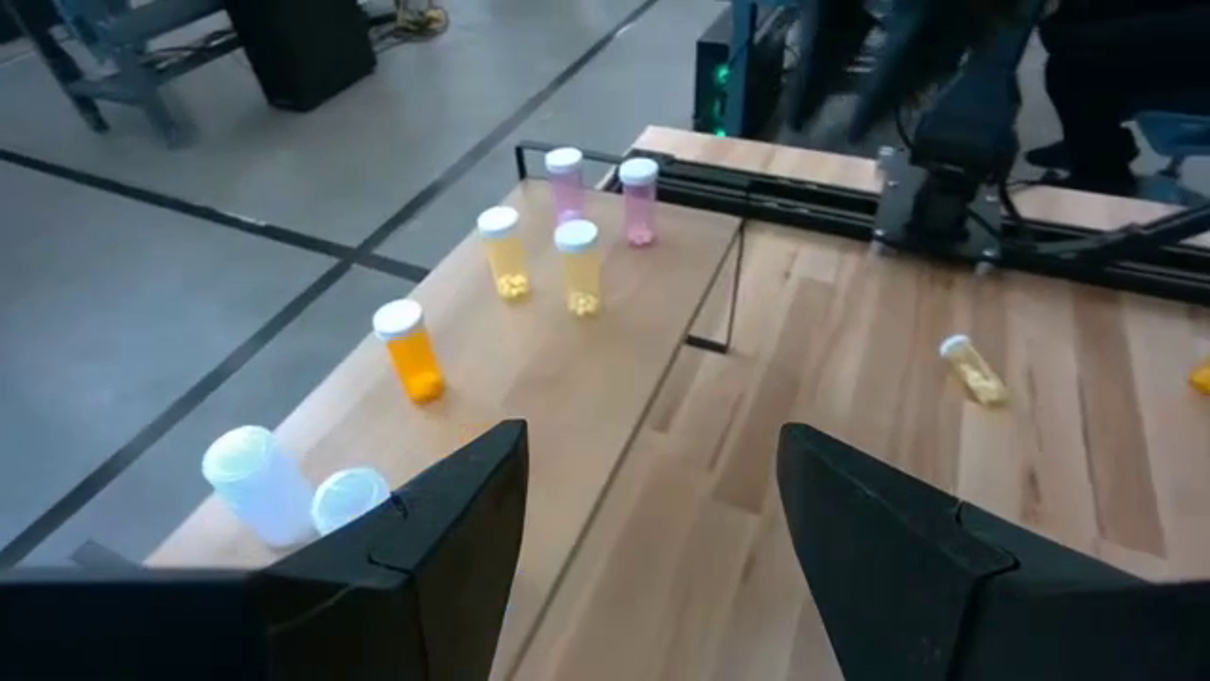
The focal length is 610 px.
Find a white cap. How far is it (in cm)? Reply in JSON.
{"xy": [354, 488], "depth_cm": 25.8}
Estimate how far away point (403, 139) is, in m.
2.837
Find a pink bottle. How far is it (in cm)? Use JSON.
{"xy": [639, 169], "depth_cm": 42.7}
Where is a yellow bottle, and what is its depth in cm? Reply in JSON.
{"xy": [401, 330], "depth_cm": 32.6}
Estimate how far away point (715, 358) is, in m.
0.576
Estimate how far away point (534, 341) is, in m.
0.398
